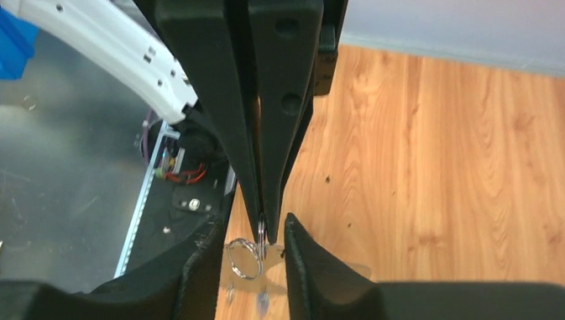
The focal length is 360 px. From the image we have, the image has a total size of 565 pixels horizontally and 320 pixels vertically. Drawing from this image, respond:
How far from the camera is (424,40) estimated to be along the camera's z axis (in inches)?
27.03

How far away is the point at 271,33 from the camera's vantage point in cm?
10.9

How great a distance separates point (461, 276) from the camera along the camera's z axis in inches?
19.47

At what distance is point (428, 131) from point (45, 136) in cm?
59.7

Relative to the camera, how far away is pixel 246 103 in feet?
0.444

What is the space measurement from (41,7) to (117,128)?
0.247 m

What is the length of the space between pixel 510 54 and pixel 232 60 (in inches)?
28.84

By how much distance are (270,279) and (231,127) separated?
37.7 centimetres

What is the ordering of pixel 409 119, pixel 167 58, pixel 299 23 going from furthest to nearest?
pixel 409 119
pixel 167 58
pixel 299 23

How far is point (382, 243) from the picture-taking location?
506 mm

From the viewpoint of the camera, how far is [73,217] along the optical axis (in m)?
0.491

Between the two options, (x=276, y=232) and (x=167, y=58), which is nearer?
(x=276, y=232)

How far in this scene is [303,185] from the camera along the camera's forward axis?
0.534m

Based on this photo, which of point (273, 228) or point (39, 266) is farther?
point (39, 266)

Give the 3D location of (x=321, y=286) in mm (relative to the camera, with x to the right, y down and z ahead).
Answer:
(8, 26, 72)

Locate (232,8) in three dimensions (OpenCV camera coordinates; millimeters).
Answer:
(-16, -46, 112)

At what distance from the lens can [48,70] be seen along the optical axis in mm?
584
